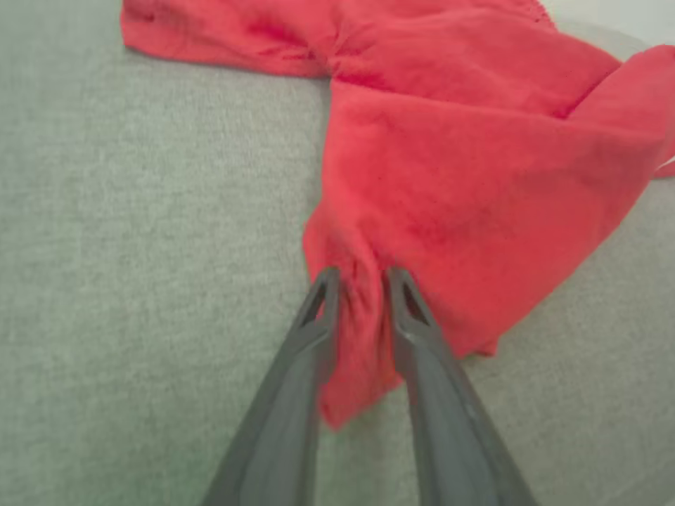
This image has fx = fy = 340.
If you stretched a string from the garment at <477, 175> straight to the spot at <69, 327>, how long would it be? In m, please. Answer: 0.139 m.
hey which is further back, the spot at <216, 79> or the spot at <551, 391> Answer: The spot at <216, 79>.
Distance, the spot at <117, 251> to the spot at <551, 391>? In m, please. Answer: 0.157 m.
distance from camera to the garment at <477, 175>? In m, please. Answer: 0.123 m.
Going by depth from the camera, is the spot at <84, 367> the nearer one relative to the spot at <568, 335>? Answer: Yes.
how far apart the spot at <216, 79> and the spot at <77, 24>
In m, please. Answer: 0.080 m.
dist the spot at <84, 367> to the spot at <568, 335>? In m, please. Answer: 0.167 m.
